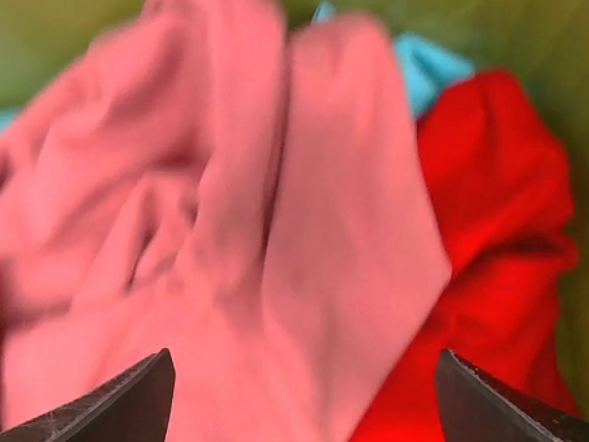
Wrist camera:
Operator: How far ahead of the fingertips, along the gripper's axis, is the pink cloth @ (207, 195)? Answer in a sentence.
Robot: The gripper's remaining advance to be level with the pink cloth is 5.3 cm.
Operator: Tell me which way, left or right, the TCP should go for the pink cloth. Answer in a sentence.
Robot: Compared with the jaws, the pink cloth is off to the left.
